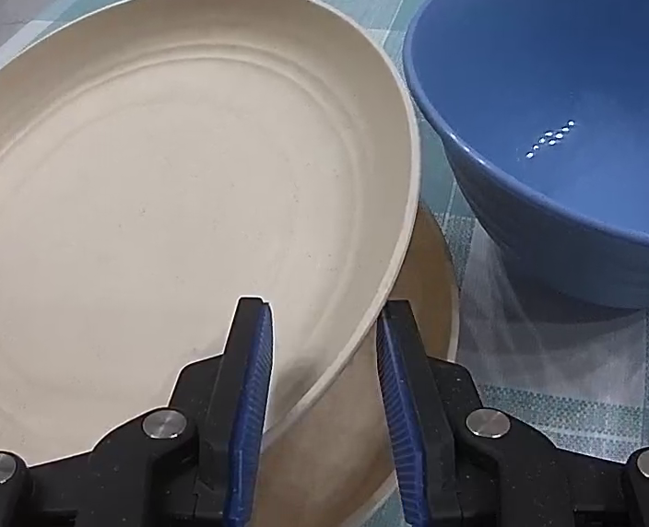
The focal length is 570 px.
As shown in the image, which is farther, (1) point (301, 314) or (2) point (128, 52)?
(2) point (128, 52)

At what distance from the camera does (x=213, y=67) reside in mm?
202

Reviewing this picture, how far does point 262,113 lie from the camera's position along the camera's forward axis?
18.7cm

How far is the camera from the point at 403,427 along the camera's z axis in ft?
0.287

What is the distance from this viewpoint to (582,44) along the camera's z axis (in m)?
0.221

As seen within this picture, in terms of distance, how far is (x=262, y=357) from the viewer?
10.4 centimetres

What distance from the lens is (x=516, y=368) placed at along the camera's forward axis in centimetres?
19.5

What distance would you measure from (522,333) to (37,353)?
168mm

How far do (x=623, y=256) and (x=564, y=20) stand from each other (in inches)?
5.53

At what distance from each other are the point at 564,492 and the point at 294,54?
0.166m

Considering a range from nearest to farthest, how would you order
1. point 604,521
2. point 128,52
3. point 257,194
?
point 604,521 < point 257,194 < point 128,52

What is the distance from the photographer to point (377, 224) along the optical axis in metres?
0.144

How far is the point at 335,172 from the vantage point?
0.165 m

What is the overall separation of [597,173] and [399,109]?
12.4 centimetres

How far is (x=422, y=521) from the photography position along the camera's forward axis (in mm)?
70

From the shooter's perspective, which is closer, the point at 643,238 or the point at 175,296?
the point at 643,238

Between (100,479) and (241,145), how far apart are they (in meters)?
0.135

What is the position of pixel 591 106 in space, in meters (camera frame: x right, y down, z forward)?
(0.121, -0.068, 0.228)

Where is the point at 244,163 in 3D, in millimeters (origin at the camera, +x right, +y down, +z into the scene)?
(-26, -32, 179)

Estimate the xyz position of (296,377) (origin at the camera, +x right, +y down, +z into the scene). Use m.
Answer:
(-0.007, 0.028, 0.136)

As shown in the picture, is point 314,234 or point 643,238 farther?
point 314,234

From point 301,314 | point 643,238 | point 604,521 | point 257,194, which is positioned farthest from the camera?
point 257,194
